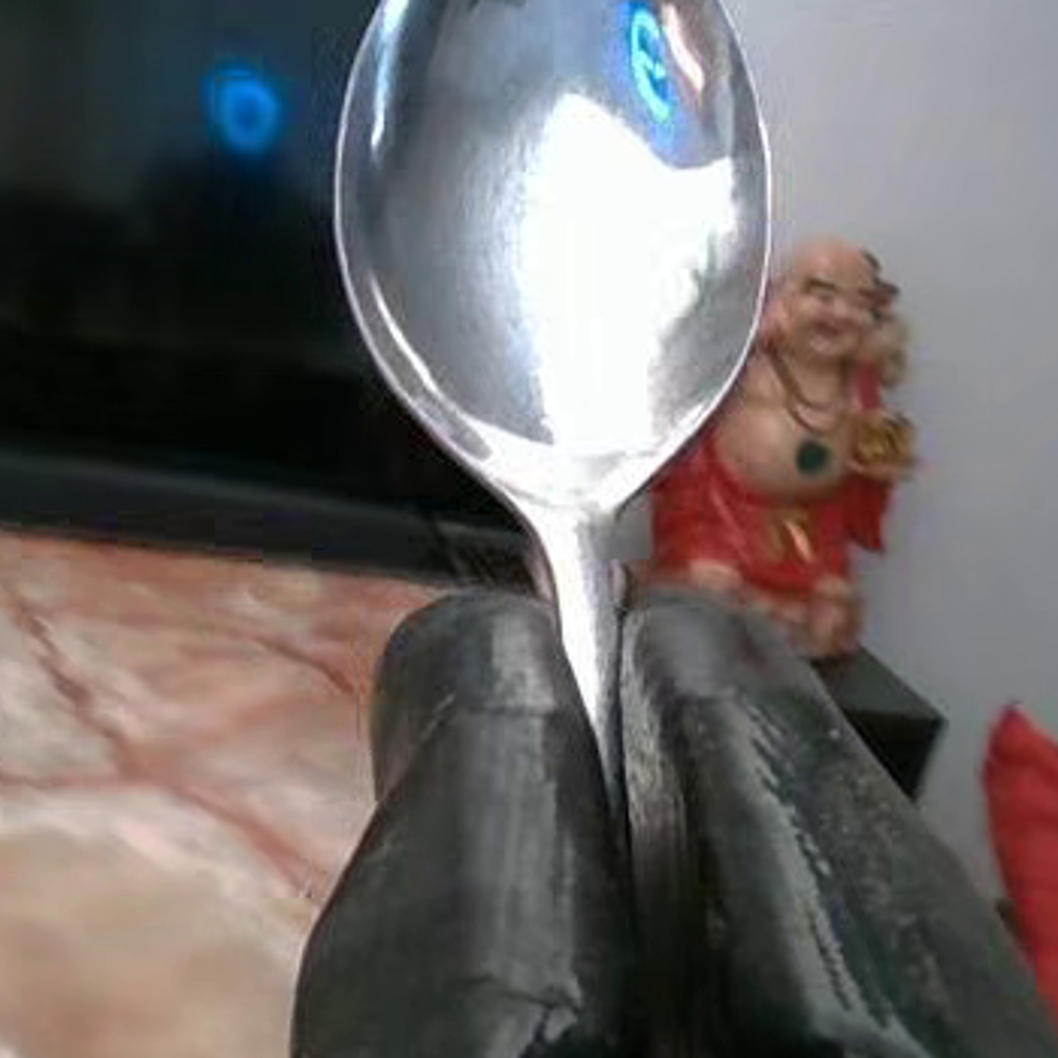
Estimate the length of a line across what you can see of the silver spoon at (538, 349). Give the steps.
Physical span: about 3.6 cm
Opposite edges: (370, 349), (745, 349)
Span in the image = 745 - 370 = 375 px
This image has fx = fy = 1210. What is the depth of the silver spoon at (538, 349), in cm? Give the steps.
Depth = focal length * physical span / span in the image = 1210 * 3.6 / 375 = 11.6 cm
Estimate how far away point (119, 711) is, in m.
0.601
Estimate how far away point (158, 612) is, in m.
0.756
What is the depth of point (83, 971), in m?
0.404
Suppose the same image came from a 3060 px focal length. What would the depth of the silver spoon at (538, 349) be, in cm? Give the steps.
Depth = focal length * physical span / span in the image = 3060 * 3.6 / 375 = 29.4 cm
